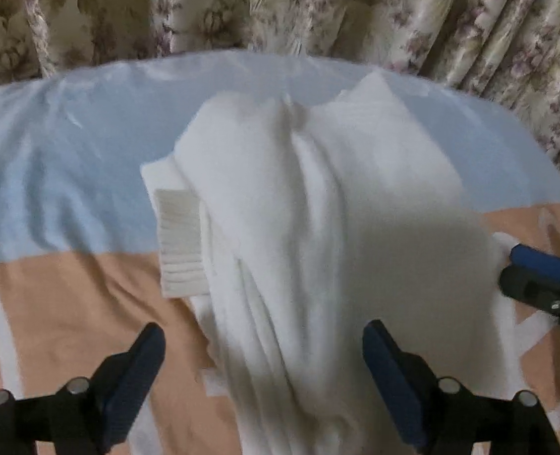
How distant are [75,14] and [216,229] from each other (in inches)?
18.08

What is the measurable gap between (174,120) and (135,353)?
202 millimetres

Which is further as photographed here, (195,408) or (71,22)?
(71,22)

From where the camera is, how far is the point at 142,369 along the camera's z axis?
8.3 cm

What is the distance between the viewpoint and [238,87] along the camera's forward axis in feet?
0.897

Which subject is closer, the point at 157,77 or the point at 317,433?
the point at 317,433

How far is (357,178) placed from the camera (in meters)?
0.173

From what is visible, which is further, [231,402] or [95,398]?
[231,402]

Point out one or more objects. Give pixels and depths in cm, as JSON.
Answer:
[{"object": "white knitted garment", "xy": [311, 233], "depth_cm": 13.5}, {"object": "bed cover", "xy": [14, 193], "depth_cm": 16.2}, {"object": "ribbed cuff", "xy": [180, 238], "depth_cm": 14.5}]

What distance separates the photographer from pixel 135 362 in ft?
0.258

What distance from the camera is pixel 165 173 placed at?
0.181 m

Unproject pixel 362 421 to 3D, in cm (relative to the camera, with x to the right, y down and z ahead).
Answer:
(3.5, 7.9, 10.5)

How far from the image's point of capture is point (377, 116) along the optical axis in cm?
21.5

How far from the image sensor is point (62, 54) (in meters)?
0.330

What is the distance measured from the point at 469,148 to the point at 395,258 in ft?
0.891

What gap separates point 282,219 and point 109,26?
21.33 inches

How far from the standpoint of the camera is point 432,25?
0.421 meters

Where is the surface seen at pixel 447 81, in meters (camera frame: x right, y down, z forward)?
(0.374, -0.325, 0.543)
